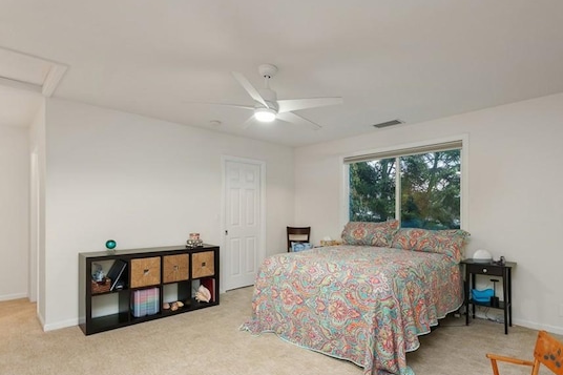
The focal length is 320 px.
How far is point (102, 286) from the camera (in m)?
3.469
